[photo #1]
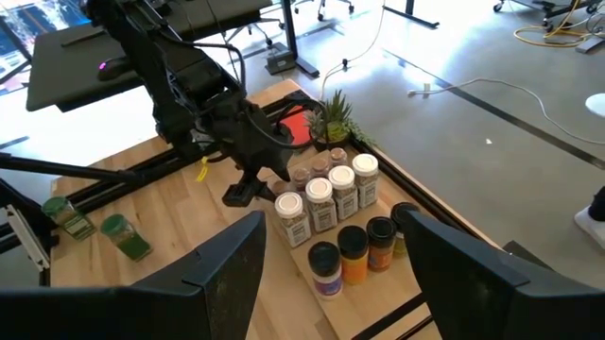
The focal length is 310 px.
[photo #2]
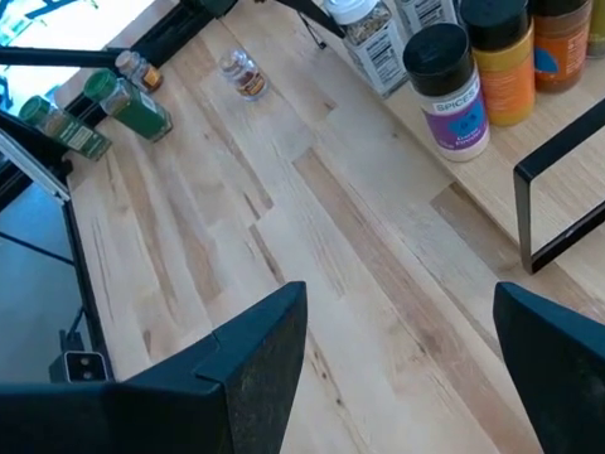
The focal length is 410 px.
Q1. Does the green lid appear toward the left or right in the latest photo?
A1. left

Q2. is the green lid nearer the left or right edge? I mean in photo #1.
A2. left

